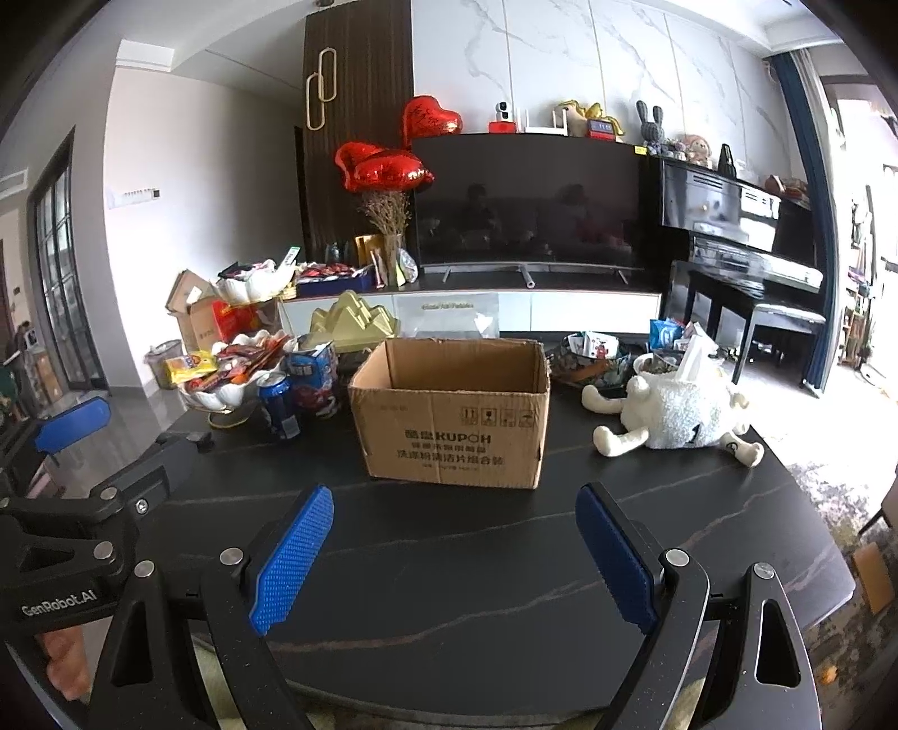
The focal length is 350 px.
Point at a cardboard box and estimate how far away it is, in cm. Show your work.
Location: (444, 411)
Edges: (351, 406), (547, 415)
Size in the image = √((547 − 351)² + (415 − 406)²) = 196 px
Physical size ≈ 23.4 cm
Depth = focal length × physical size / size in the image = 350 × 23.4 / 196 = 41.8 cm
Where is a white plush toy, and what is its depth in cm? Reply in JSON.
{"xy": [665, 411], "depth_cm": 45.2}
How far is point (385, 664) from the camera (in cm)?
24.4
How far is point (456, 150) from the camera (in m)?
1.447
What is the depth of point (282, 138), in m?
2.718
